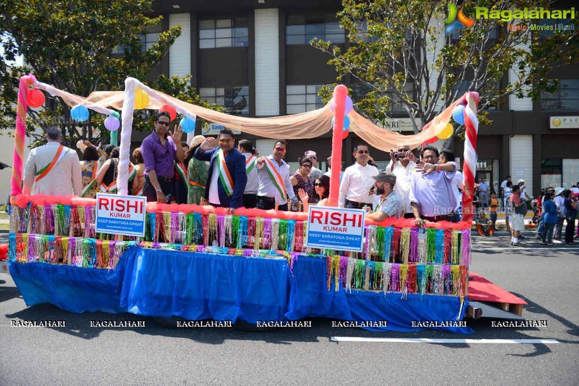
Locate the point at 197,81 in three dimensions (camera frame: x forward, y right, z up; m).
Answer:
(25.20, -4.69, 5.69)

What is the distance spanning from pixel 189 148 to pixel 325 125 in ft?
7.01

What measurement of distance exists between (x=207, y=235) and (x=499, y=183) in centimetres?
2266

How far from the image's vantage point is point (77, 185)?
6.18 metres

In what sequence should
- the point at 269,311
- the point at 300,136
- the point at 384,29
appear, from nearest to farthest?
the point at 269,311 → the point at 300,136 → the point at 384,29

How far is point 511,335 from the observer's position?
4934 millimetres

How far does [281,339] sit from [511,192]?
12.2m

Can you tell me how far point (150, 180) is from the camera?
616cm

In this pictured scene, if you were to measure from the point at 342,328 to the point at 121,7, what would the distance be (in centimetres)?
1333

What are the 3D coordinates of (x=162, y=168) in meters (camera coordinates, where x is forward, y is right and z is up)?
(6.30, -1.62, 0.31)

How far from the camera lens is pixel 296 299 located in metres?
4.93

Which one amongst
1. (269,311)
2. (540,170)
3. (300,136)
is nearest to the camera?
(269,311)

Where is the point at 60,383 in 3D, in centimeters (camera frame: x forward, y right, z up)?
(368, -171, -142)

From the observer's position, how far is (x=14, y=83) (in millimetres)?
14859

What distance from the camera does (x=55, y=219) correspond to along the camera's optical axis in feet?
18.3

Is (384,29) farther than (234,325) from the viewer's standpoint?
Yes

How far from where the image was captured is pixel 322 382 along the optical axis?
3.75 meters

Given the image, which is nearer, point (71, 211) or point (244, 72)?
point (71, 211)

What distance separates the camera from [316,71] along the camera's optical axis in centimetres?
2436

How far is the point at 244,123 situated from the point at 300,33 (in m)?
20.5

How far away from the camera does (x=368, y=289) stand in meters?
5.02

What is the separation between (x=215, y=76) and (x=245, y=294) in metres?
21.6
